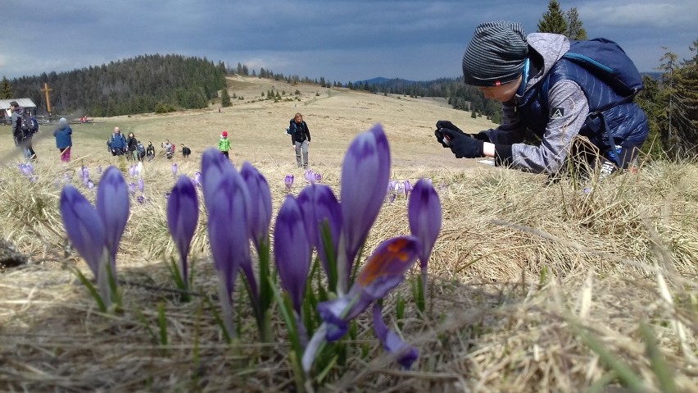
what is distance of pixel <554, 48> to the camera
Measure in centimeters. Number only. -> 217.6
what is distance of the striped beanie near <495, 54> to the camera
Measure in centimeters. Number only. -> 205.6
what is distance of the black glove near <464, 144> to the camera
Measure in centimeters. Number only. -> 212.5
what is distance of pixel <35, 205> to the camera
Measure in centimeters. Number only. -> 199.8
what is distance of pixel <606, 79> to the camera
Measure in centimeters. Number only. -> 221.6
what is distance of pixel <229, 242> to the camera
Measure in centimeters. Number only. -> 102.4
